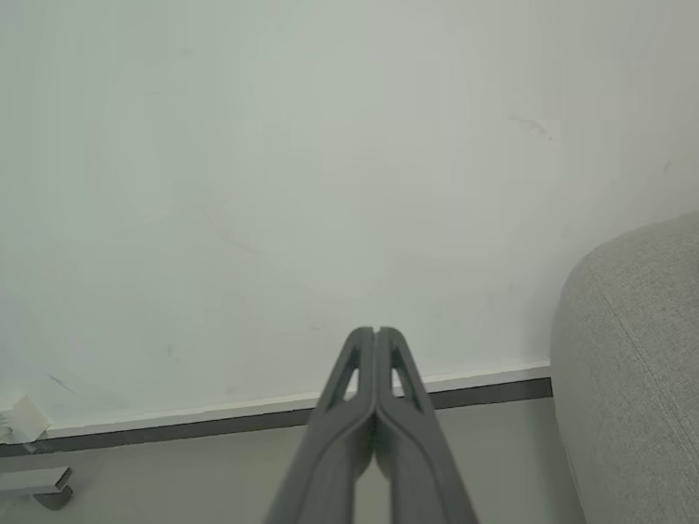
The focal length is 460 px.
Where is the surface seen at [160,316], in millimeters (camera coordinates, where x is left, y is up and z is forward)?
(319, -93, 767)

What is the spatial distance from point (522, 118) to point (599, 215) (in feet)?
0.536

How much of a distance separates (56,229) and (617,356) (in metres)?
0.781

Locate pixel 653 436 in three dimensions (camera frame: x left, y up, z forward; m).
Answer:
(-0.191, -0.109, 0.257)

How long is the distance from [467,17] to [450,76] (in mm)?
61

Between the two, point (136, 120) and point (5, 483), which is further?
point (5, 483)

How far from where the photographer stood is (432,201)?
0.604 m

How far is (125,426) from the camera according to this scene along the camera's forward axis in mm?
893

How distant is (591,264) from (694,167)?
0.233m

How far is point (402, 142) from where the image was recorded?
0.578 m

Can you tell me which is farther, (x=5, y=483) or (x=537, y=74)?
(x=5, y=483)

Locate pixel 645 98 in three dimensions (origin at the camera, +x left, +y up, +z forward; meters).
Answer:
(-0.336, 0.188, 0.506)

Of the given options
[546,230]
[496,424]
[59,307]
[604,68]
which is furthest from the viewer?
[59,307]

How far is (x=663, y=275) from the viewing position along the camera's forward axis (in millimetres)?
345

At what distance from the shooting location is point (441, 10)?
20.07 inches

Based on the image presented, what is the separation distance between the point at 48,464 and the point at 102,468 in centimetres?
14.8

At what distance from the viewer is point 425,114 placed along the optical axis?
0.559m

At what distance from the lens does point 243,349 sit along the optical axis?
0.771m

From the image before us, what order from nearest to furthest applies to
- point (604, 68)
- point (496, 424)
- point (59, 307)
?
point (604, 68) < point (496, 424) < point (59, 307)

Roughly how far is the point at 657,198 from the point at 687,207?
1.61 inches

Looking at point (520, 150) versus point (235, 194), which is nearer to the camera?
point (520, 150)

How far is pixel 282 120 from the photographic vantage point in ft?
1.946

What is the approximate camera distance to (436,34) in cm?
52.1
